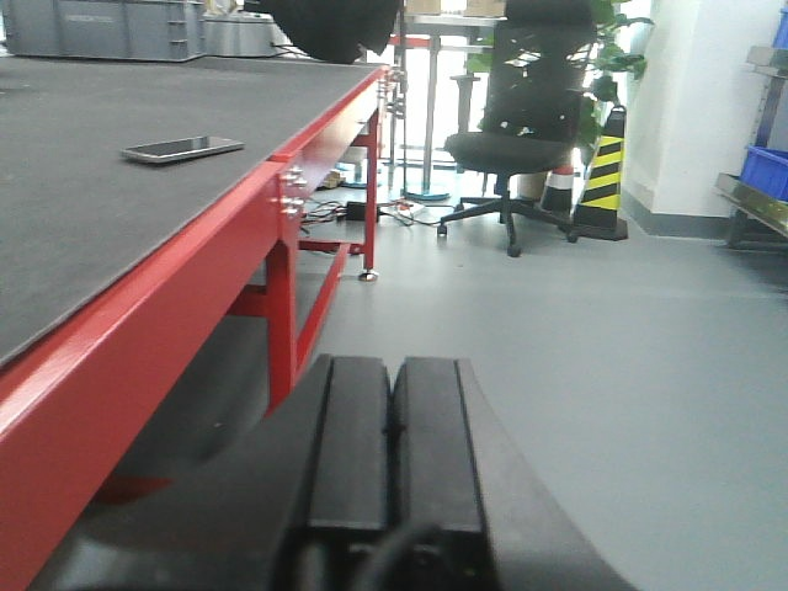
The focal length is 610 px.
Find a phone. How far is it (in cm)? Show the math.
Location: (163, 153)
Endpoints: (127, 158), (236, 141)
Span in the image = √((236 - 127)² + (158 - 141)²) = 110 px
True span ≈ 16.0 cm
Distance from the camera = focal length × true span / span in the image = 610 × 16.0 / 110 = 88.7 cm
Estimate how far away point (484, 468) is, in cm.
8.9
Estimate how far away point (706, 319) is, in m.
2.160
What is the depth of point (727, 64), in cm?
268.0
